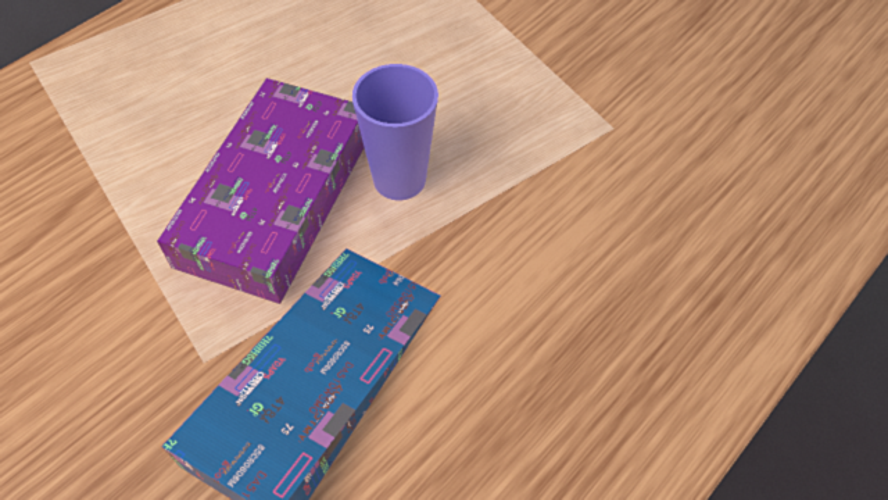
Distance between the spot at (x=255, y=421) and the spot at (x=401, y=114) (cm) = 28.2
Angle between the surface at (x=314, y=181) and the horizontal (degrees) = 1
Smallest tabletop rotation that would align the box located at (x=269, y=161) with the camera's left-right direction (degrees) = 71
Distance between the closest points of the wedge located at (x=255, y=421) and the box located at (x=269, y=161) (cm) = 1.6
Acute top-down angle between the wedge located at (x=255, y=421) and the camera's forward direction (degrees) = 28
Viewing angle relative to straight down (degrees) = 33
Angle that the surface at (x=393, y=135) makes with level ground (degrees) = 84
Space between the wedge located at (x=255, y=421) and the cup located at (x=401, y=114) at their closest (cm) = 6.1
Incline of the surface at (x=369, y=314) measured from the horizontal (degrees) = 12
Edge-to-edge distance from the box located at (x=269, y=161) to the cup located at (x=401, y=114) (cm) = 1.6
